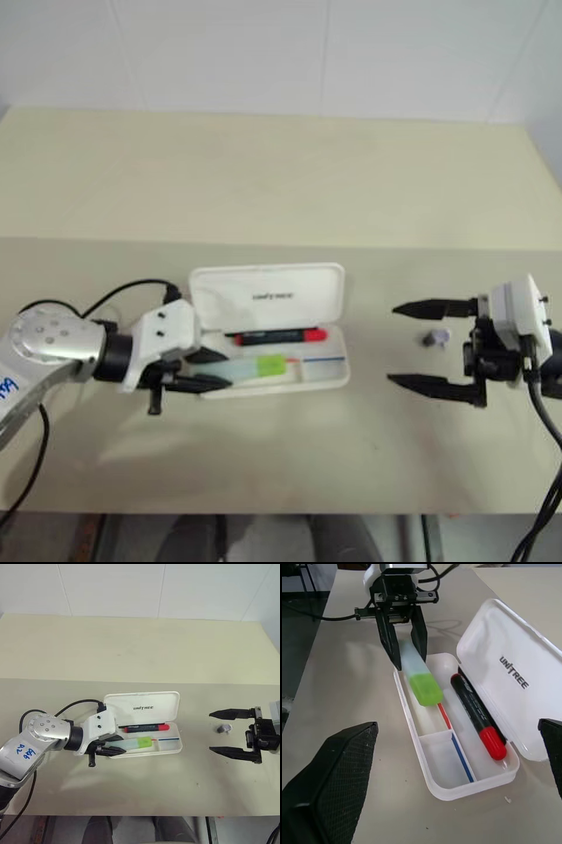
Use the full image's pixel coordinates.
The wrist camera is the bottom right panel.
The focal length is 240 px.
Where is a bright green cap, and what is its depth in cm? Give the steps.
Location: (425, 692)
Endpoints: (415, 694), (436, 684)
Size in the image = sqrt((436 - 415)**2 + (694 - 684)**2) = 23 px
True size ~ 2.7 cm
Distance from the camera = focal length * true size / size in the image = 240 * 2.7 / 23 = 28.2 cm
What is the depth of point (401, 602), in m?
0.276
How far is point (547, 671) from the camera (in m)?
0.215
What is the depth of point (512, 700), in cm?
24.4
